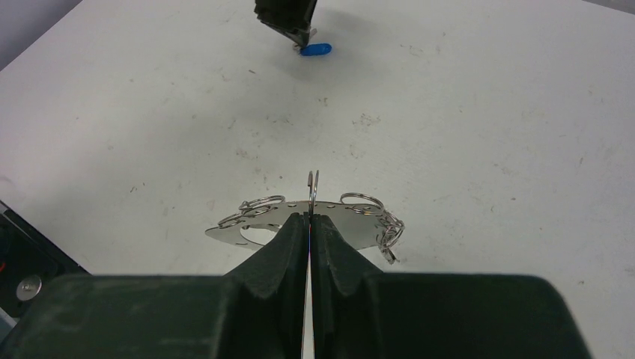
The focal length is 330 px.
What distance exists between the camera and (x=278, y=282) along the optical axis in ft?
0.231

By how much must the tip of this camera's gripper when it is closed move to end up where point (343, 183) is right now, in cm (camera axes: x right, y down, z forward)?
(3.8, -1.2, 25.8)

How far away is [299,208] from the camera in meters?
0.157

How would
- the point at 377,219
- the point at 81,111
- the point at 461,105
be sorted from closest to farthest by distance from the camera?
the point at 377,219 < the point at 461,105 < the point at 81,111

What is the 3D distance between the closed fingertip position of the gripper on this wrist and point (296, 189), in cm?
26.1

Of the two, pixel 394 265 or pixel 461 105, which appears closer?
pixel 394 265

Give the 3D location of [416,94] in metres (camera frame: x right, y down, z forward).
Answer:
(0.141, -0.117, 0.451)

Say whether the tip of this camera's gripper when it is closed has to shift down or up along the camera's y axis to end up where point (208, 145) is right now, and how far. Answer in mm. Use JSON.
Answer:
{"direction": "up", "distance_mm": 64}

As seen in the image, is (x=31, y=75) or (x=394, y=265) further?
(x=31, y=75)

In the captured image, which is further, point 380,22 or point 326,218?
point 380,22

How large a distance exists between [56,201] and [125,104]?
166 millimetres

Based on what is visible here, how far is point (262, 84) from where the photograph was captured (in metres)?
0.482

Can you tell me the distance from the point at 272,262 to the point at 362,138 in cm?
35.9

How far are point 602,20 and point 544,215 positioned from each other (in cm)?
33.5

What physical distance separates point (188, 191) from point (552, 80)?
0.514 metres

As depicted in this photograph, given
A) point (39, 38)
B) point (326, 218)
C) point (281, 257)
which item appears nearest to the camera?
point (281, 257)

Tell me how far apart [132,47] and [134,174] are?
24.2cm

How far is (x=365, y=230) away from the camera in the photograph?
17.6 centimetres

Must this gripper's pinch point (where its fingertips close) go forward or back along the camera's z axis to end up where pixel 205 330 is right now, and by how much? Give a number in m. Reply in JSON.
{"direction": "back", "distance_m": 0.117}

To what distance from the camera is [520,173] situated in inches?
15.44

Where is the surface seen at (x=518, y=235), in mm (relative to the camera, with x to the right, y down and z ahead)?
(229, 64, 364)

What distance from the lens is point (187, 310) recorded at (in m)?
0.032

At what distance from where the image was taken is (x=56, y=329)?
3.0cm

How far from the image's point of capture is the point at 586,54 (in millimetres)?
453

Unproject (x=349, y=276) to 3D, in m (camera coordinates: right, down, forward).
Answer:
(0.008, 0.023, 0.076)

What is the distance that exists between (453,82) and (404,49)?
89mm

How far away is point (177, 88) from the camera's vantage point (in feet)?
1.616
